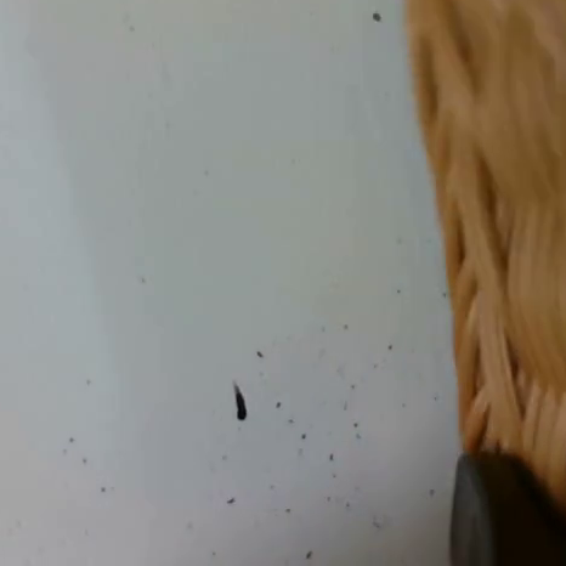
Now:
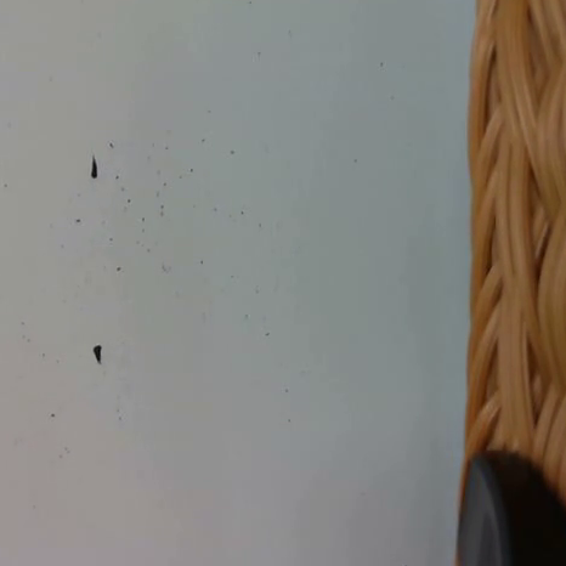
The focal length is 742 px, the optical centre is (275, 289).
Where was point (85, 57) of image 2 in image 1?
[187, 214]
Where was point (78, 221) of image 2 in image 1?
[232, 500]
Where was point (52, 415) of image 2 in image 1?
out of view
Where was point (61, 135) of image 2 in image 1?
[174, 362]
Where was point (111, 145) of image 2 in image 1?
[258, 351]
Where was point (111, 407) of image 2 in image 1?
out of view
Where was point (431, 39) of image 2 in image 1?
out of view
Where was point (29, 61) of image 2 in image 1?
[95, 251]
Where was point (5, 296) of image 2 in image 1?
out of view
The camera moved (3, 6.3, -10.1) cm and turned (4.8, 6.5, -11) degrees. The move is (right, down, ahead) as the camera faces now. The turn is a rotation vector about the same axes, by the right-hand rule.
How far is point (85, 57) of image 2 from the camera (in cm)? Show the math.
Match in image 1: (187, 214)
Lens distortion: small
Without the rotation = (187, 214) rotated by (-4.8, -6.5, 11) degrees = (112, 252)
Parallax in y = 252 - 57 = 195 px
Pixels from centre = 252 - 289 = -37 px
Depth = (focal length × move down - pixels from centre × move ahead) / parallax = (742 × 6.3 - (-37) × (-10.1)) / 195 = (4674.6 - 373.7) / 195 = 4300.9 / 195 = 22.1 cm
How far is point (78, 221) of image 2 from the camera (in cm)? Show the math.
Match in image 1: (232, 500)
Lens distortion: small
Without the rotation = (232, 500) rotated by (-4.8, -6.5, 11) degrees = (97, 552)
Parallax in y = 552 - 221 = 331 px
Pixels from centre = 552 - 289 = 263 px
Depth = (focal length × move down - pixels from centre × move ahead) / parallax = (742 × 6.3 - 263 × (-10.1)) / 331 = (4674.6 - (-2656.3)) / 331 = 7330.9 / 331 = 22.1 cm
